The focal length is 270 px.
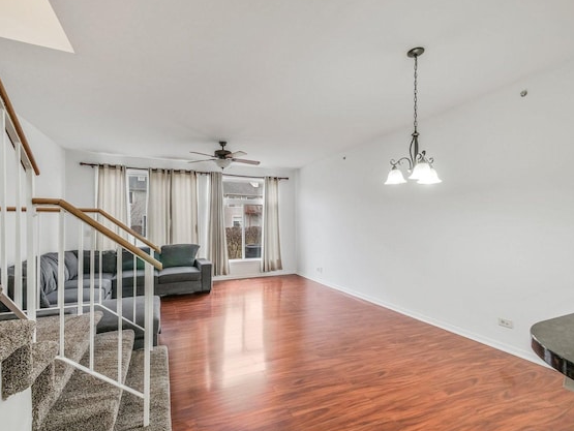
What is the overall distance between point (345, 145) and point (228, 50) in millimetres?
3184

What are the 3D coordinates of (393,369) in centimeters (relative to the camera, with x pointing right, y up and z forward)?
(98, -144, 251)

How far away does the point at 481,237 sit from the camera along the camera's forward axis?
10.2ft

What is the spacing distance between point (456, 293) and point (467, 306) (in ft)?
0.60

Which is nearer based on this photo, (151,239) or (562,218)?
(562,218)

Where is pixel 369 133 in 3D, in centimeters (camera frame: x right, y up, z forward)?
(128, 126, 436)

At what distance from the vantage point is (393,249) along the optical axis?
4245 mm

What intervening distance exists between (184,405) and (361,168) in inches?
168

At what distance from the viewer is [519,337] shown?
276 centimetres

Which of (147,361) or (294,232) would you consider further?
(294,232)

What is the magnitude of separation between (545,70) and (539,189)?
1.09 meters

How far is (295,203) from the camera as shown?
7.18 meters

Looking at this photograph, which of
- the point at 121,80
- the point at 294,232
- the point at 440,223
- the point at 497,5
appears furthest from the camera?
the point at 294,232

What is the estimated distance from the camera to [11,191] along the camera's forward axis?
3140 millimetres

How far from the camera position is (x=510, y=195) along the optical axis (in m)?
2.89

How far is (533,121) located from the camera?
9.03ft

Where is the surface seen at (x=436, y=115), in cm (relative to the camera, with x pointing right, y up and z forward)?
(191, 127, 361)

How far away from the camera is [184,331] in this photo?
11.1 feet

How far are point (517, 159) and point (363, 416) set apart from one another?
9.26ft

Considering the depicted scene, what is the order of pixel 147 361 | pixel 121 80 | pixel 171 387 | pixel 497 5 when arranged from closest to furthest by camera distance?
pixel 147 361
pixel 497 5
pixel 171 387
pixel 121 80

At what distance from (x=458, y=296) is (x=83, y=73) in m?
4.60

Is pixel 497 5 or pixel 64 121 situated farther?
pixel 64 121

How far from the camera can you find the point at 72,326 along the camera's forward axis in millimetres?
1906
